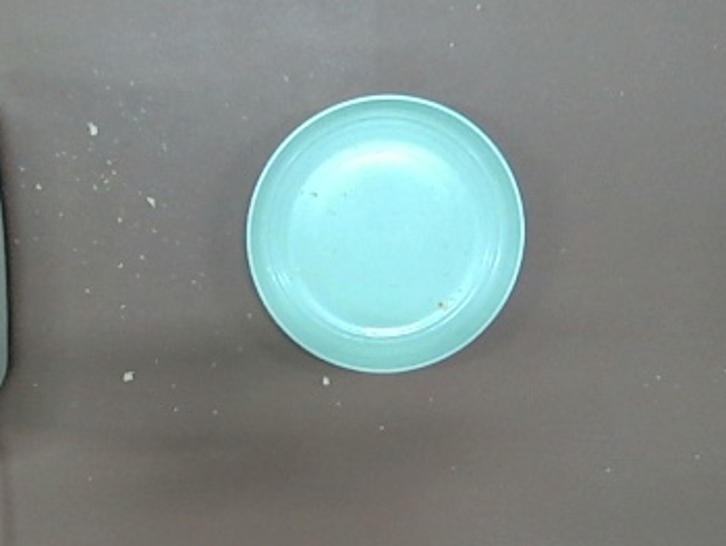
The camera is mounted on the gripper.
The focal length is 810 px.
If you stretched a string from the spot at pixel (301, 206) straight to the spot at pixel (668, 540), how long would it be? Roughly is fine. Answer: 40 centimetres.
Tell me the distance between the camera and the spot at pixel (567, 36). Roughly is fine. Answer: 59 centimetres.
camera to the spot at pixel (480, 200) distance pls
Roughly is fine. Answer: 59 centimetres.
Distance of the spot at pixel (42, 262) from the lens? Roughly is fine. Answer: 58 centimetres.
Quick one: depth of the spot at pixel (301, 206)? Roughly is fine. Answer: 59 centimetres.
